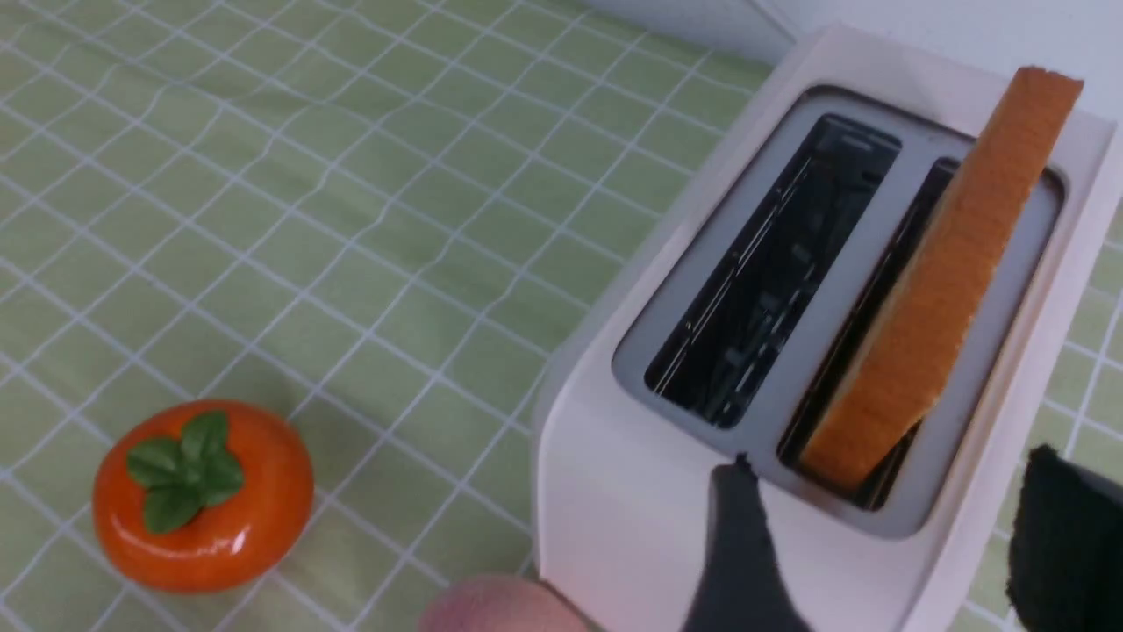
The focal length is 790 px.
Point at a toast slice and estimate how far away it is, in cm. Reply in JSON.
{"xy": [895, 380], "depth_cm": 18.4}
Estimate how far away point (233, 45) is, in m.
0.597
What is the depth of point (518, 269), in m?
0.471
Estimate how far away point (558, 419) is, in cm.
23.9
